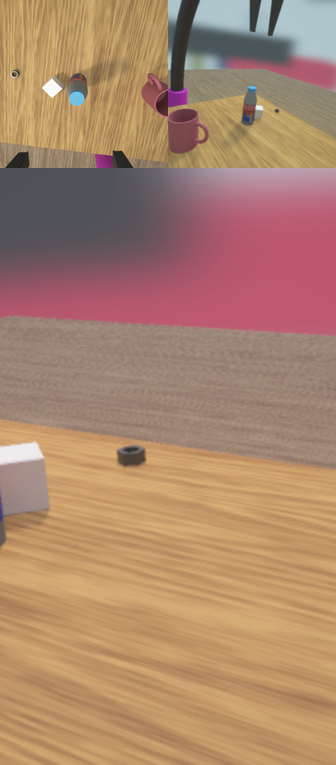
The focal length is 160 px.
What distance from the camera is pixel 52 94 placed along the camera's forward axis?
431 mm

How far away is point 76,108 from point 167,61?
283 mm

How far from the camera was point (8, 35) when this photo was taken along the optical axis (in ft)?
1.40

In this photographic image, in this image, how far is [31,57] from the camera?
0.44m

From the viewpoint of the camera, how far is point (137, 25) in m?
0.43

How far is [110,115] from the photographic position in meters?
0.49

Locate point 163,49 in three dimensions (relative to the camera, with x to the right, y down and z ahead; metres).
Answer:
(0.214, -0.092, 0.443)

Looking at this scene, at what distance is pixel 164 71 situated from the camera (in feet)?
1.50

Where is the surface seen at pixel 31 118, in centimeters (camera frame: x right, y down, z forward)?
(-15.7, 10.3, 49.0)

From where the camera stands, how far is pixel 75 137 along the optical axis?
1.669 feet

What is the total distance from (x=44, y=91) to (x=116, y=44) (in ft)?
0.79

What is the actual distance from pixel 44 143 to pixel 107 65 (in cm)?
30.9

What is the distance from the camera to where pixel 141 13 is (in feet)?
1.37

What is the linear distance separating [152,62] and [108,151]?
0.30 meters

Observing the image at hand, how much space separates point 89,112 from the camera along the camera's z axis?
487 mm

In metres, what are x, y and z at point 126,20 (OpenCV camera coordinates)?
(0.108, -0.162, 0.423)
